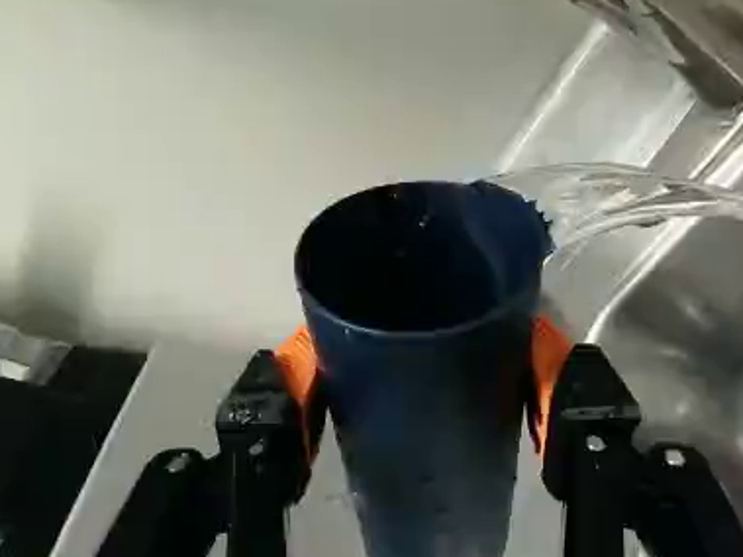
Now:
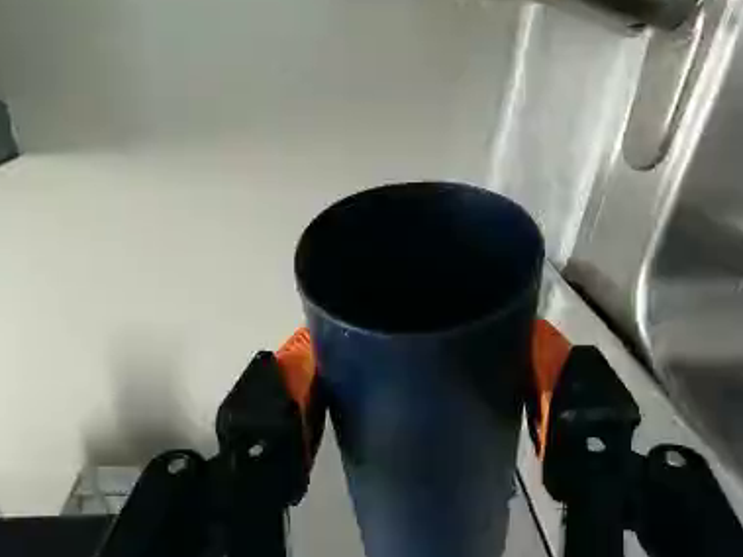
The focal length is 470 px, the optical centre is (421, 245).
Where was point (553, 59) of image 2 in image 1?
[596, 88]
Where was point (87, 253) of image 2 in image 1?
[51, 91]
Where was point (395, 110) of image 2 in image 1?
[431, 76]
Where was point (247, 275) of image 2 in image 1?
[217, 179]
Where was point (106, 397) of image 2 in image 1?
[14, 248]
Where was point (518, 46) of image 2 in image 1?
[572, 60]
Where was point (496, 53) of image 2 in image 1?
[547, 63]
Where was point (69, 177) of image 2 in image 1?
[64, 1]
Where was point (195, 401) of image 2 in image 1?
[110, 285]
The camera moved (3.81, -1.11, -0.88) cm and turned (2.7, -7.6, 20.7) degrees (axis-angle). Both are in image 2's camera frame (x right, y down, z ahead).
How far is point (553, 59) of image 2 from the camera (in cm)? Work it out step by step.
Same point in image 1: (596, 88)
Lens distortion: small
With the camera's turn undone = (596, 88) rotated by (-2.7, 7.6, -20.7) degrees = (599, 40)
Shift in x = 599 - 553 = 46 px
Pixels from centre = 599 - 421 = 178 px
Depth = (focal length · move right - pixels from centre · move ahead) / shift = (470 · 3.81 - 178 · (-0.88)) / 46 = (1790.7 - (-156.64)) / 46 = 1947.34 / 46 = 42.3 cm
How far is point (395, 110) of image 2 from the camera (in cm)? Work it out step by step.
Same point in image 1: (431, 76)
Lens distortion: small
With the camera's turn undone = (431, 76) rotated by (-2.7, 7.6, -20.7) degrees = (436, 96)
Shift in x = 436 - 395 = 41 px
Pixels from centre = 436 - 421 = 15 px
Depth = (focal length · move right - pixels from centre · move ahead) / shift = (470 · 3.81 - 15 · (-0.88)) / 41 = (1790.7 - (-13.2)) / 41 = 1803.9 / 41 = 44.0 cm
